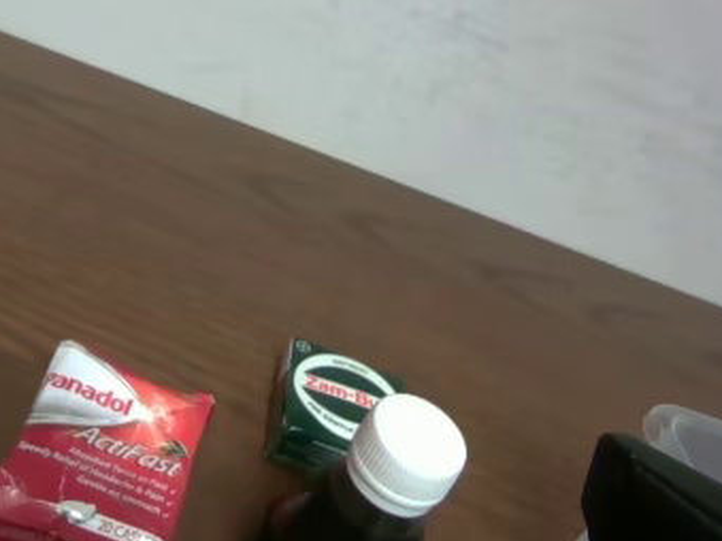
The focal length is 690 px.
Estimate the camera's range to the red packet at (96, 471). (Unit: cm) ~23.3cm
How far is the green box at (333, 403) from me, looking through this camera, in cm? ~33.2cm
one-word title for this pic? Remedies
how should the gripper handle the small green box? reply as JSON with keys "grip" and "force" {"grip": "pinch two opposite sides", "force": "light, so it doesn't get crushed"}
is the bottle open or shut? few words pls shut, cap on
